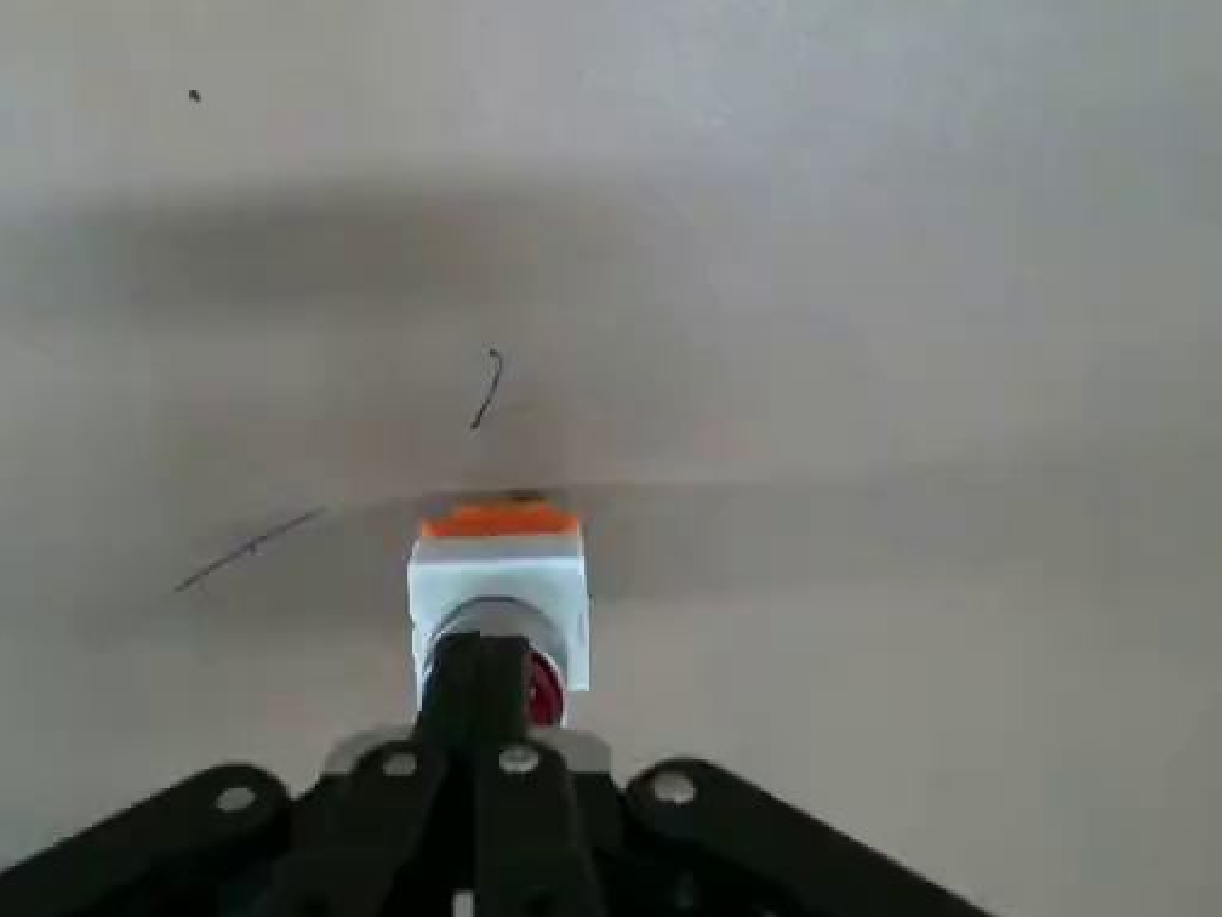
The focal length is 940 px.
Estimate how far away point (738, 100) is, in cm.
21.8
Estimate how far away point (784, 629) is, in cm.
24.6
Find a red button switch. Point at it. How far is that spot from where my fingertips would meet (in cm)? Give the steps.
Where the fingertips would meet: at (489, 675), depth ≈ 15.6 cm
Red button switch: at (495, 597), depth ≈ 19.3 cm
Ahead = object depth − fingertip depth = 19.3 − 15.6 = 3.7 cm
Right of the fingertips ≈ -0.1 cm
Down from the fingertips ≈ -0.3 cm
Straight-line distance = √(ahead² + right² + down²) = √(3.7² + (-0.1)² + (-0.3)²) = 3.7 cm
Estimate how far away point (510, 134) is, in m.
0.220
